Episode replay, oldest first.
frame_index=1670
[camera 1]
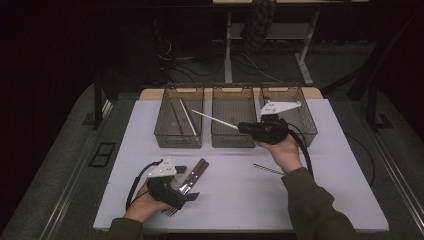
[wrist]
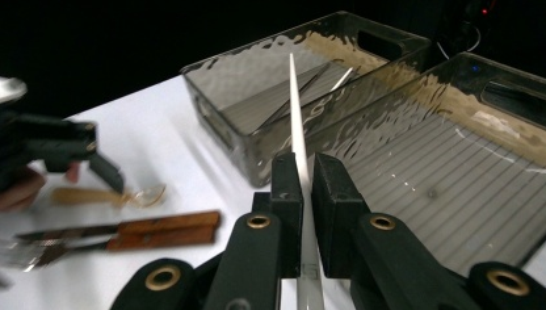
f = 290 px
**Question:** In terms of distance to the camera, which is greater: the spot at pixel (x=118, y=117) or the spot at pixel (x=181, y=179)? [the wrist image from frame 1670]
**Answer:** spot at pixel (x=118, y=117)

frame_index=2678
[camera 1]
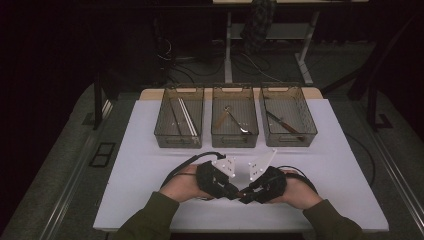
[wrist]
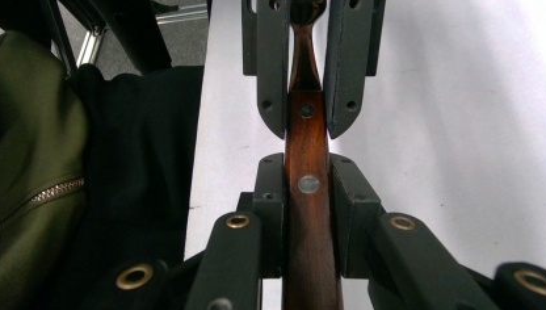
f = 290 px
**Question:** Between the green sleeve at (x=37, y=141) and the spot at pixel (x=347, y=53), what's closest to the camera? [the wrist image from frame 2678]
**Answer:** spot at pixel (x=347, y=53)

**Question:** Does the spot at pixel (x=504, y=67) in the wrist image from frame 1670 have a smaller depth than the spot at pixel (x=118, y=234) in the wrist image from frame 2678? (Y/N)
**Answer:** N.

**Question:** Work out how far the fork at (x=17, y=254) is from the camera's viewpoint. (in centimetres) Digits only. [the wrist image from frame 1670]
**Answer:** 26.7

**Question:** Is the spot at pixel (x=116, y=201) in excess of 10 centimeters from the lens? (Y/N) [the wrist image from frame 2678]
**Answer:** Y.

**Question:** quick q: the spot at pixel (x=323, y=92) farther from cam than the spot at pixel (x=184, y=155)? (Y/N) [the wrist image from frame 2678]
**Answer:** N.

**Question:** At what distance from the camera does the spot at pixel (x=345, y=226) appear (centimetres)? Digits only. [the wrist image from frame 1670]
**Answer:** 7.1

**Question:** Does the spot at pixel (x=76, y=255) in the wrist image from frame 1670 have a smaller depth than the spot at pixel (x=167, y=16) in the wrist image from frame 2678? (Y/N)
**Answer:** Y.

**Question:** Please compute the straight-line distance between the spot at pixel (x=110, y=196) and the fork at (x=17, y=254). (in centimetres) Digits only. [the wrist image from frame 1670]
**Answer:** 9.0

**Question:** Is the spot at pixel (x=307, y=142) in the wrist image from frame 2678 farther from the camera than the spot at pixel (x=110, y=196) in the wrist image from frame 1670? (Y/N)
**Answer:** N.

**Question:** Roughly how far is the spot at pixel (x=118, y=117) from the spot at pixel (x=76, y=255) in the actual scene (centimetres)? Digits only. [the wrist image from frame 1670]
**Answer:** 21.2

